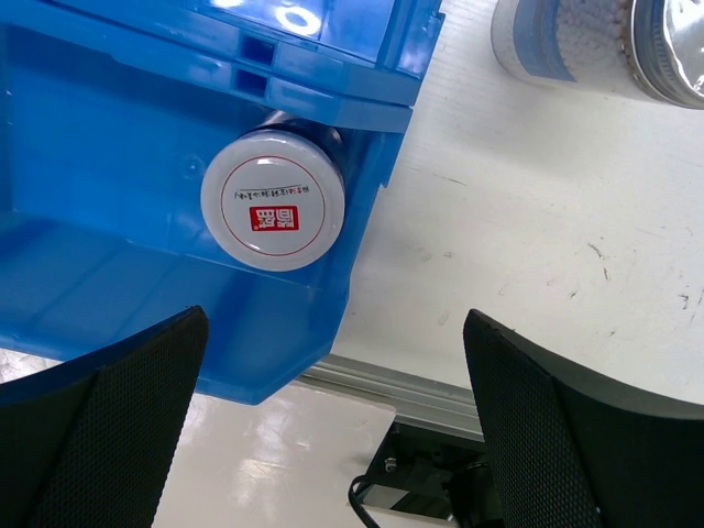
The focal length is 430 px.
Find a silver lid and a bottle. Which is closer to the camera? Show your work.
Silver lid: at (668, 26), depth ≈ 11.1 cm
Bottle: at (272, 189), depth ≈ 18.0 cm
Comparison: 11.1 < 18.0
Answer: silver lid
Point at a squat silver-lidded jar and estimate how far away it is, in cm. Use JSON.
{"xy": [629, 48], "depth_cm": 12.4}
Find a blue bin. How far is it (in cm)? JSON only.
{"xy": [111, 142], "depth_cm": 26.2}
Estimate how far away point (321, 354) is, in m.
0.260
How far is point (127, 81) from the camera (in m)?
0.246
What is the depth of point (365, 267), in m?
0.303
